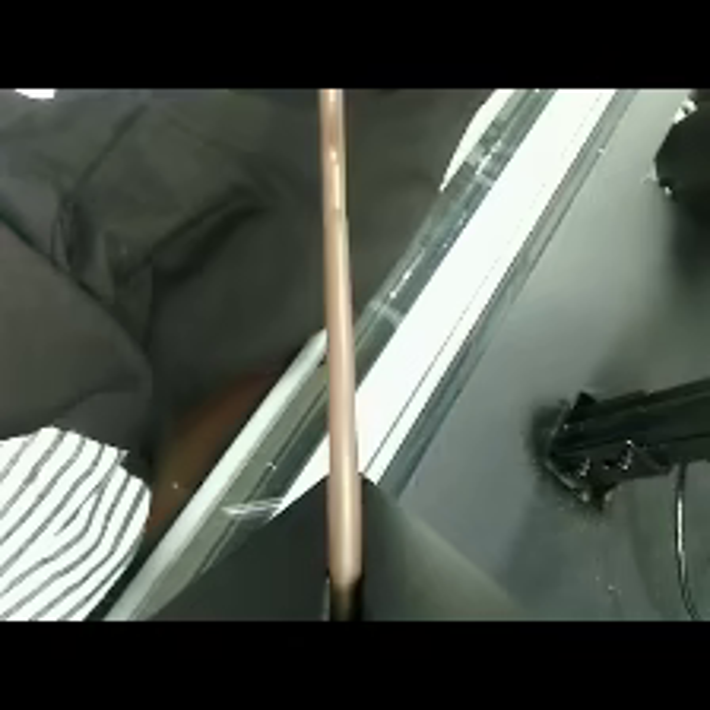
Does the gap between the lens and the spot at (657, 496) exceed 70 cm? Nope.
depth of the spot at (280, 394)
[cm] 42.0 cm.
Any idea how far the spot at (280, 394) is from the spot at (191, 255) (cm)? 9.0 cm.
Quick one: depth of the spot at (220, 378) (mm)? 398 mm.
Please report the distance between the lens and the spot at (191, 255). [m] 0.387 m.
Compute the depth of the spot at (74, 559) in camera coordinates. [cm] 31.5 cm.
